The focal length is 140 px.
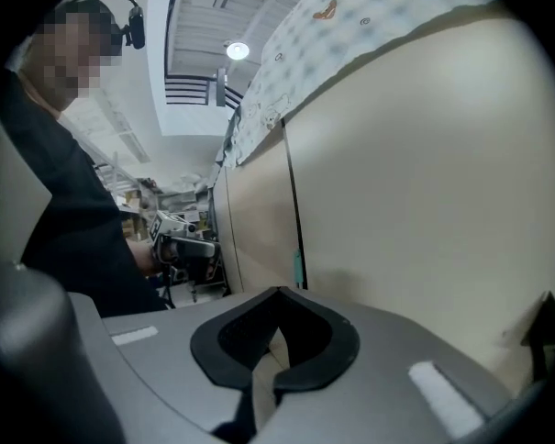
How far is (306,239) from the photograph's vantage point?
1.195 ft

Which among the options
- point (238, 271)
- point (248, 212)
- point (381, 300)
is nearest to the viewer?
point (381, 300)

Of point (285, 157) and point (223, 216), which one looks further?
point (223, 216)

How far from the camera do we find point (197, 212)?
106.14 inches

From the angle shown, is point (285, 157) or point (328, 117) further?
point (285, 157)

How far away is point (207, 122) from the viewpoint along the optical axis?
1820 millimetres

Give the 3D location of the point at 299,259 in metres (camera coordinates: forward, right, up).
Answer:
(0.403, 0.066, -0.111)

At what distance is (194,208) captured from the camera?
8.731 feet

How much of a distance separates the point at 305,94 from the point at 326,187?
22.5cm

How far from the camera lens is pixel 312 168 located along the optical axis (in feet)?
0.995

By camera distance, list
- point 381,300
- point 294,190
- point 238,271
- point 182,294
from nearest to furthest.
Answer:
point 381,300 → point 294,190 → point 238,271 → point 182,294

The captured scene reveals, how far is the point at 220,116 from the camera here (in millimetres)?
1909

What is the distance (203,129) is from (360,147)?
2.460 meters

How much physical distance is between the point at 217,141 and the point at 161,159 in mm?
1174

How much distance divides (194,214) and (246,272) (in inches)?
91.96

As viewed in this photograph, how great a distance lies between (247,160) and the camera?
25.64 inches

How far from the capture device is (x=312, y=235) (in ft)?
1.131

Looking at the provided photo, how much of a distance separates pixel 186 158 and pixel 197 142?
21.18 inches

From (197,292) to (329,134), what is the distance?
8.481 ft

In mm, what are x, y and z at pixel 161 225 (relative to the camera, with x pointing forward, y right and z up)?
(242, -243, -7)

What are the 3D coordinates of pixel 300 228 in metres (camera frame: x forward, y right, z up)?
(0.381, 0.064, -0.019)

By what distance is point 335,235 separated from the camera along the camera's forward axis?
283mm

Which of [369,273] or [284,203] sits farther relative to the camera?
[284,203]
